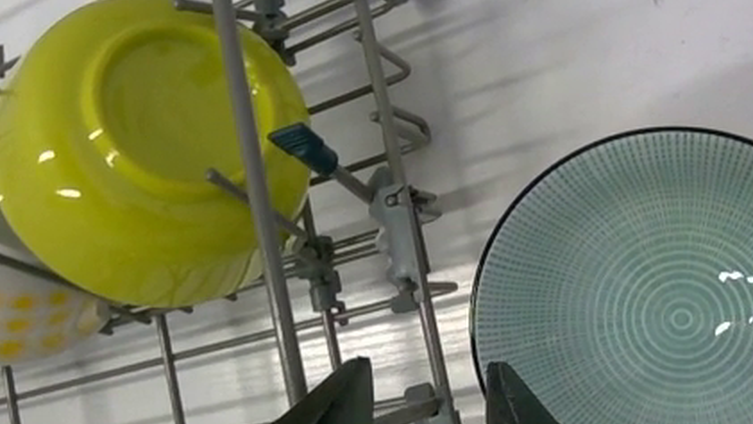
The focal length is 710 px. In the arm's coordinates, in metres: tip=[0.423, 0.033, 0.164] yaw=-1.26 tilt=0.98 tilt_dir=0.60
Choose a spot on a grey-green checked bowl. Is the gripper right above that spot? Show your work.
Grey-green checked bowl: at (680, 288)
Spot straight below the gripper: (537, 358)
Error right in the image ≈ 0.043 m
Error up in the image ≈ 0.022 m
Image right, in the arm's axes = (cos(yaw), sin(yaw)) = (cos(-1.26), sin(-1.26)) = (0.306, -0.952)
Image up, in the arm's axes = (-sin(yaw), cos(yaw)) = (0.952, 0.306)
Move = error right × image right + error up × image up = 0.043 × (0.306, -0.952) + 0.022 × (0.952, 0.306) = (0.034, -0.034) m
Target = tip + move = (0.423, 0.033) + (0.034, -0.034) = (0.457, -0.001) m
Distance to move = √(0.034² + (-0.034)²) = 0.048 m
Lined up (within 0.02 m)? 0.048 ≥ 0.02, so no
